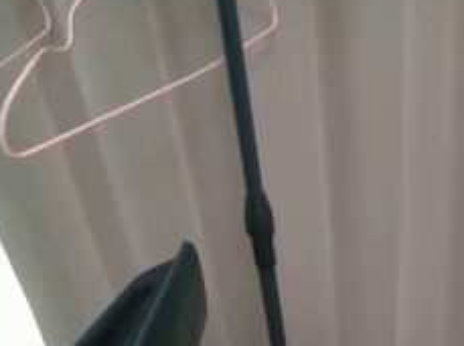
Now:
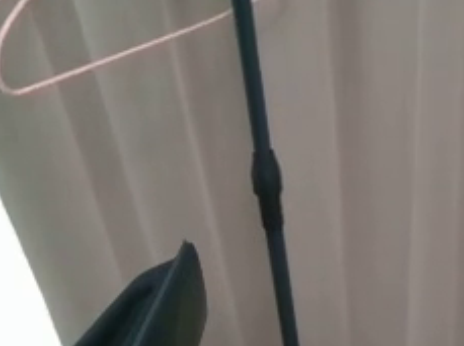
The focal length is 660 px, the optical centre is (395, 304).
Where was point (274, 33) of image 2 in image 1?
[264, 72]
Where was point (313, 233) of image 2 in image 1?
[303, 261]
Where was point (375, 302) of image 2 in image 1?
[365, 326]
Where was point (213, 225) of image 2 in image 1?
[205, 254]
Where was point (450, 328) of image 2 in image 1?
out of view
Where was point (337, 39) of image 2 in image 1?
[326, 77]
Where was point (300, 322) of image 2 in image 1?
out of view
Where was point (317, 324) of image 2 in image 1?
out of view
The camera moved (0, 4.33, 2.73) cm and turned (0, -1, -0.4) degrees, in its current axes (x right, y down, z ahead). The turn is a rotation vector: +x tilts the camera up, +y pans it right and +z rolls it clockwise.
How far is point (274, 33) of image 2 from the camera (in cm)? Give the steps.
In image 1: (264, 72)
Lens distortion: small
With the camera's turn undone = (264, 72) rotated by (0, 1, 0.4) degrees = (278, 72)
Shift in y = 72 - 33 = 39 px
Pixels from centre = 72 - 304 = -232 px
Depth = (focal length × move down - pixels from centre × move ahead) / shift = (660 × 4.33 - (-232) × 2.73) / 39 = (2857.8 - (-633.36)) / 39 = 3491.16 / 39 = 89.5 cm
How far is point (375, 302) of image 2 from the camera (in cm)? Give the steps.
In image 1: (365, 326)
Lens distortion: small
With the camera's turn undone = (365, 326) rotated by (0, 1, 0.4) degrees = (376, 326)
Shift in y = 326 - 302 = 24 px
Pixels from centre = 326 - 304 = 22 px
Depth = (focal length × move down - pixels from centre × move ahead) / shift = (660 × 4.33 - 22 × 2.73) / 24 = (2857.8 - 60.06) / 24 = 2797.74 / 24 = 116.6 cm
